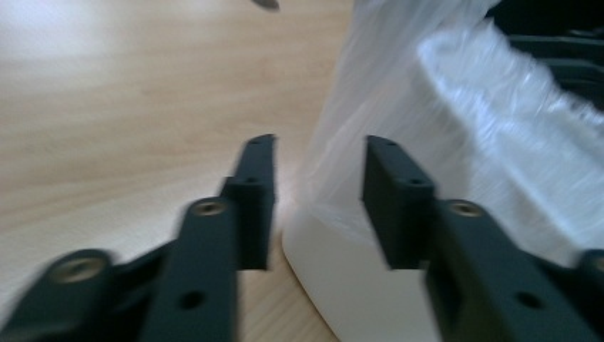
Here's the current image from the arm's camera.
**Question:** what is the distance from camera to pixel (177, 197) minus the distance to pixel (134, 275)
**Answer:** 14.2 centimetres

**Question:** I'd like the distance from the camera to pixel (321, 90).
**Answer:** 35.8 centimetres

**Question:** I want to know how far the tub at (342, 284) is from the camera.
**Answer:** 18.1 centimetres

**Question:** Is it more than 10 centimetres from the camera to pixel (485, 234)? Return a boolean.
**Answer:** False

**Question:** what is distance of pixel (23, 117) to the camera
**Answer:** 19.2 centimetres

**Question:** Pixel (181, 284) and pixel (282, 232): which one is nearer to the camera?
**Answer:** Pixel (181, 284)

**Question:** Distance of pixel (485, 234) relative to the tub at (342, 284)?
**Answer:** 12.8 centimetres

